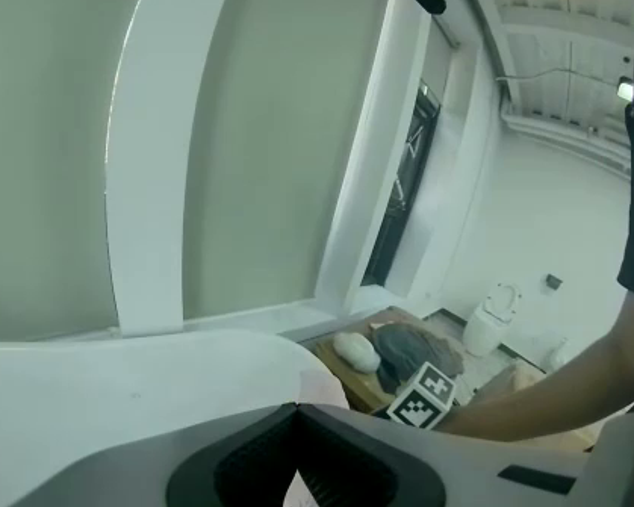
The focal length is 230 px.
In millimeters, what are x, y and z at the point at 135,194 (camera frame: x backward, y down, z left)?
(-493, -172, 461)

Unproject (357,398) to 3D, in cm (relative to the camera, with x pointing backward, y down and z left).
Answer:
(-64.8, 46.7, -14.3)

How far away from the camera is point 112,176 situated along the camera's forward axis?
0.442 metres

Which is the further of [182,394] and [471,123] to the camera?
[471,123]

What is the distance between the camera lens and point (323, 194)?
1.166m

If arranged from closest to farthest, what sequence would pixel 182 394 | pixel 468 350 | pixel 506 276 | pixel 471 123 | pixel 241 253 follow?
pixel 182 394 < pixel 241 253 < pixel 471 123 < pixel 468 350 < pixel 506 276

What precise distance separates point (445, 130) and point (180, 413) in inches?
100.15

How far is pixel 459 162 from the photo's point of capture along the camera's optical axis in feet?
5.762

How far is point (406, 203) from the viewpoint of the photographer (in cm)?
197.2

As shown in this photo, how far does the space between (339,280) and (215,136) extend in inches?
36.82

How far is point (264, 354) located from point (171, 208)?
61.2 cm

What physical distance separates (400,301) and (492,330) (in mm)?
1311

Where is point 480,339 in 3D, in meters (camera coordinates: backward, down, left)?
(-2.192, 0.894, -1.867)

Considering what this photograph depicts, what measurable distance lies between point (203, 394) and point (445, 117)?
2.503 meters

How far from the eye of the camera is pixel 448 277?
2.767m

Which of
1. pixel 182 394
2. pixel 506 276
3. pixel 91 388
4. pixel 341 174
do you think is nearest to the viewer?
pixel 91 388

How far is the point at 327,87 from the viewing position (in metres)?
0.959

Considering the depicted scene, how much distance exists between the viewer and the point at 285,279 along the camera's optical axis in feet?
3.911

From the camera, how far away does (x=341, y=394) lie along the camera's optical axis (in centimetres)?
63.6

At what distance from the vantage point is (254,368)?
31.72 inches

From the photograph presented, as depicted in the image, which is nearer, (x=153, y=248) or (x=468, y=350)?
(x=153, y=248)

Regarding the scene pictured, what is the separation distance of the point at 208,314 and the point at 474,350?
9.087ft

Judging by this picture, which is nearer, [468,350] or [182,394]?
[182,394]
